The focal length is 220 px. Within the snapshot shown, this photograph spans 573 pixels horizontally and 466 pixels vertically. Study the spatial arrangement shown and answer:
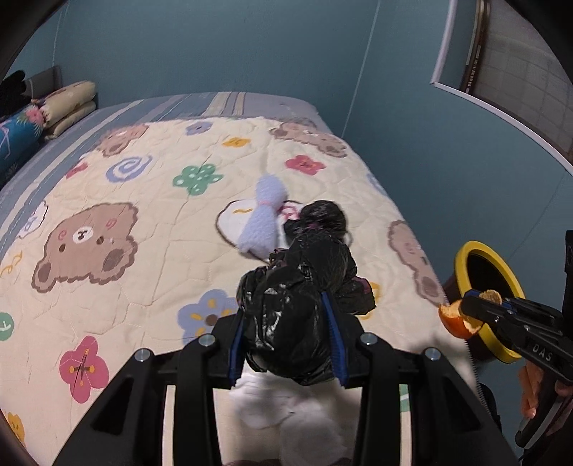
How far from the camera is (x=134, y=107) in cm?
93.9

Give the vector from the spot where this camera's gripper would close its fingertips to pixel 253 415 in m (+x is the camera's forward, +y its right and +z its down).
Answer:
(0.014, -0.028, 0.113)

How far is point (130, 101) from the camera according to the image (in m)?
1.115

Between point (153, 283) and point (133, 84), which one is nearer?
point (153, 283)

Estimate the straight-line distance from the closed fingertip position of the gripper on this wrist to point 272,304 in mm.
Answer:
43

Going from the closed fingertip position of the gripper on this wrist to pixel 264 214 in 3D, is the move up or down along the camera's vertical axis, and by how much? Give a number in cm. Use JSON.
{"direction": "up", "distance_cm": 7.4}

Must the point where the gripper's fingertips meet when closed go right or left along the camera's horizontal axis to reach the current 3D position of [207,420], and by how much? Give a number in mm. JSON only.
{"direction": "left", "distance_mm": 20}

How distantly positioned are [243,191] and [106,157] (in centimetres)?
42.5

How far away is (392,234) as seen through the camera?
1.122 feet

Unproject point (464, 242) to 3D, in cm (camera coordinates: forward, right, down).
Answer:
(55.5, 59.5, -0.5)

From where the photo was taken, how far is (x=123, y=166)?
38.1 cm

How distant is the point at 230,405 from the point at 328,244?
16.7 centimetres

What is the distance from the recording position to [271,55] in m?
1.085

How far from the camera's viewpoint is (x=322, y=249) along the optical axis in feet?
0.438

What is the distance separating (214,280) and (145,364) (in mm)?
199

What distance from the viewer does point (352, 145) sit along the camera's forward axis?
1.421 metres

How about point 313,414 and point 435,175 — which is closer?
point 313,414

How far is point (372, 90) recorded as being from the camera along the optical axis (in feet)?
3.568

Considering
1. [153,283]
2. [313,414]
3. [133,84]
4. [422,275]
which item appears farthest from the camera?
[133,84]

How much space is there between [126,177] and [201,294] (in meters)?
0.331

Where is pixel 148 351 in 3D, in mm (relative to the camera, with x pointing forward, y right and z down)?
(65, -53, 41)

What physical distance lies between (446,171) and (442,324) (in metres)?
0.667

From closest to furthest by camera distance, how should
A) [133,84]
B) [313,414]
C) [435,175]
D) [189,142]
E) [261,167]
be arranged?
1. [313,414]
2. [261,167]
3. [189,142]
4. [435,175]
5. [133,84]

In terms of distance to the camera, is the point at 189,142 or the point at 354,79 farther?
the point at 354,79

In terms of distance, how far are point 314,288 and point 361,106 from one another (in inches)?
62.51

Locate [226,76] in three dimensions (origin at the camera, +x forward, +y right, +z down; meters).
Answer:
(1.167, -0.417, -1.167)

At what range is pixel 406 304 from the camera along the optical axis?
25.2 centimetres
